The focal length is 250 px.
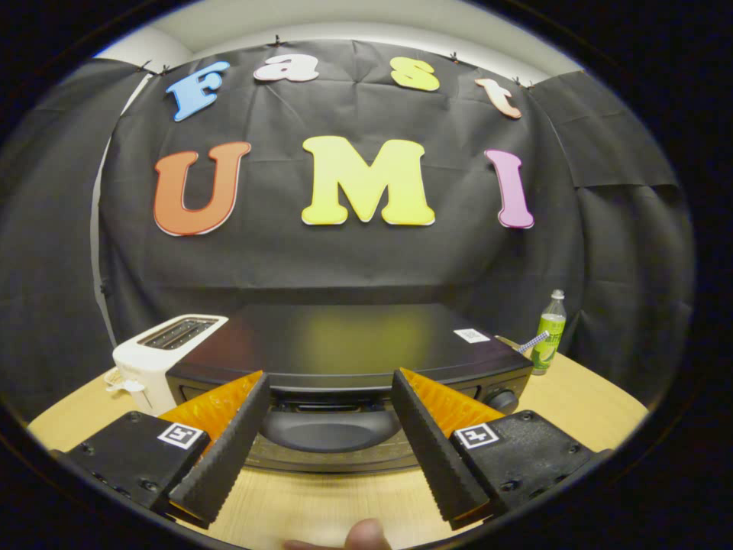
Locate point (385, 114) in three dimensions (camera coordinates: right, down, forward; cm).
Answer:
(8.3, -59.1, 62.4)

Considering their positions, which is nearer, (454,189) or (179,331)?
(179,331)

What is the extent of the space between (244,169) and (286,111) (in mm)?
274

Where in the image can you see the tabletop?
[572,397]

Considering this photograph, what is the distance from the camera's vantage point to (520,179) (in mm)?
669

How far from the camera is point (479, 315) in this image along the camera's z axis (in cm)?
67.2

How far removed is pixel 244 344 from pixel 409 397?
0.18 m

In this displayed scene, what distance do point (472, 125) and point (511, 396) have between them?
0.94m

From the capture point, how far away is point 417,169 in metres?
0.64

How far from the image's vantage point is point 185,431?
0.05m

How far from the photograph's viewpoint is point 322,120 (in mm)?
586

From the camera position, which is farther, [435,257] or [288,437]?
[435,257]

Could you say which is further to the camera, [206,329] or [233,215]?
[233,215]

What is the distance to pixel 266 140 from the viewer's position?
21.71 inches

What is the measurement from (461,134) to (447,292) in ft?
2.03

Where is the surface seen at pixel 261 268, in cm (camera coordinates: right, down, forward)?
(-25.2, -1.9, 55.5)

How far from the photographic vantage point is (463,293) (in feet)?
2.15

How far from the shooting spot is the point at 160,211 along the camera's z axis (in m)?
0.48
